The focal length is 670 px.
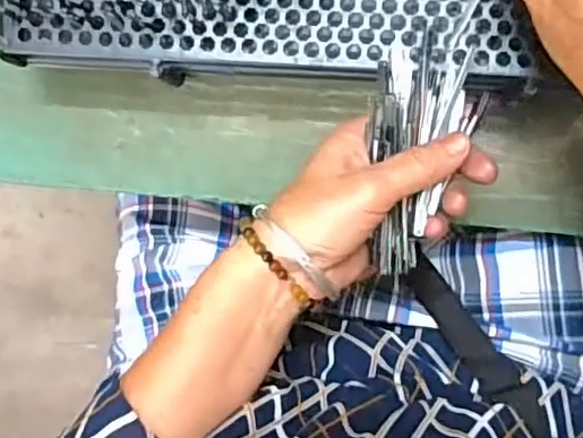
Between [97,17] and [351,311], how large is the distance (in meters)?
0.248

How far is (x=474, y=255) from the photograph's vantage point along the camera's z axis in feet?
1.587

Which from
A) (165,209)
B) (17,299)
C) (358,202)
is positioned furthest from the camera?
(17,299)

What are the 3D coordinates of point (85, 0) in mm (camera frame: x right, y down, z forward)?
(-116, -124, 383)

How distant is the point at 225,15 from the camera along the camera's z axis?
377 mm

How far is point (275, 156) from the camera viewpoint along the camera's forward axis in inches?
17.59

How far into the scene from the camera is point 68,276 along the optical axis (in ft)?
3.716

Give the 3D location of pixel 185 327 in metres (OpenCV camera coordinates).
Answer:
(-0.052, 0.054, 0.333)

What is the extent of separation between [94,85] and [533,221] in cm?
30.4

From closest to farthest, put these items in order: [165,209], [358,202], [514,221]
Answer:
[358,202], [514,221], [165,209]

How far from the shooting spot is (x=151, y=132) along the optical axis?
453 mm

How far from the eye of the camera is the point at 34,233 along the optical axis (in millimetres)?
1103

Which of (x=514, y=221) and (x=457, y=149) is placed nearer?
(x=457, y=149)

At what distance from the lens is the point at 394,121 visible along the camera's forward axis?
345mm

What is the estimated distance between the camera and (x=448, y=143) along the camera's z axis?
32.9 centimetres

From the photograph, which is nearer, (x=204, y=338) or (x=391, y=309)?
(x=204, y=338)

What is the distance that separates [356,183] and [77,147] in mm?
222

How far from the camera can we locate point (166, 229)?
52.4 cm

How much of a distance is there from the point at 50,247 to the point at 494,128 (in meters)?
0.865

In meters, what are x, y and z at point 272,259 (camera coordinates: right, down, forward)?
(-0.009, 0.020, 0.321)

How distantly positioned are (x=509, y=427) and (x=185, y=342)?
0.170 m

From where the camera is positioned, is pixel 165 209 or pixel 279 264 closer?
pixel 279 264

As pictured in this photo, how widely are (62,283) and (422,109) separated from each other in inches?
35.91
